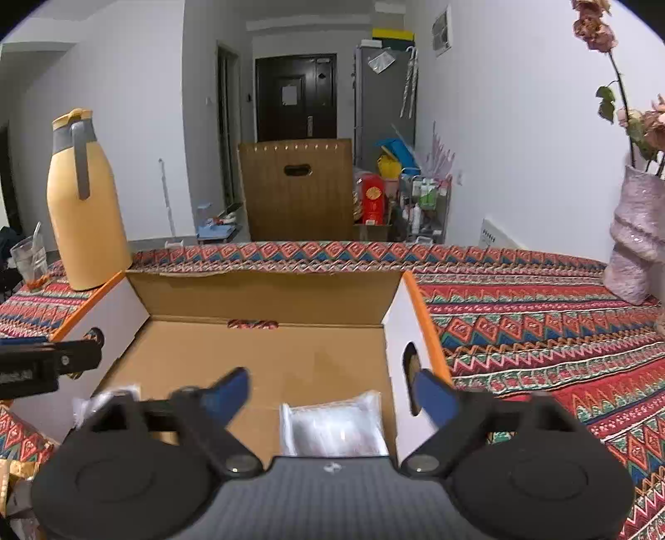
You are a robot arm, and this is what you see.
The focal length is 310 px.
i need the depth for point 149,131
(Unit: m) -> 2.031 m
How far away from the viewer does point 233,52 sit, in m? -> 2.694 m
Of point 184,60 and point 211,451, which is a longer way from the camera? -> point 184,60
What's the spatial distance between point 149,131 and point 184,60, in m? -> 0.701 m
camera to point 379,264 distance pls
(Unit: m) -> 0.470 m
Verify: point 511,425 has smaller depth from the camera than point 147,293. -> yes
